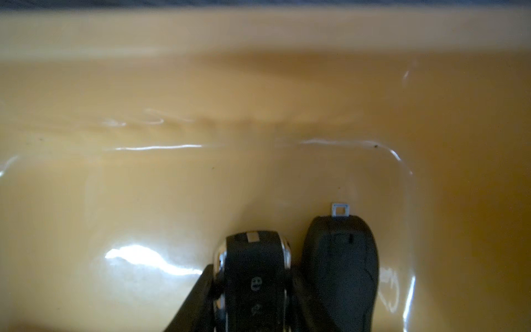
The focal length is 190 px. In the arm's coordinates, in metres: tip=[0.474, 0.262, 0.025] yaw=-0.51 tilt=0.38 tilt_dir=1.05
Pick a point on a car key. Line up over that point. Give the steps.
Car key: pixel (253, 273)
Spot straight below the gripper: (259, 273)
Offset right in the image ≈ -0.002 m
Offset up in the image ≈ 0.012 m
Image right, in the arm's axes = (cos(yaw), sin(yaw)) = (cos(-0.51), sin(-0.51)) = (0.873, -0.488)
Image up, in the arm's axes = (-sin(yaw), cos(yaw)) = (0.488, 0.873)
Move = offset right × image right + offset up × image up = -0.002 × (0.873, -0.488) + 0.012 × (0.488, 0.873) = (0.004, 0.011) m
Goal = tip + move = (0.474, 0.262) + (0.004, 0.011) = (0.478, 0.273) m
Distance to move = √(0.004² + 0.011²) = 0.012 m
Lined up before moving (within 0.02 m)? 0.012 < 0.02, so yes
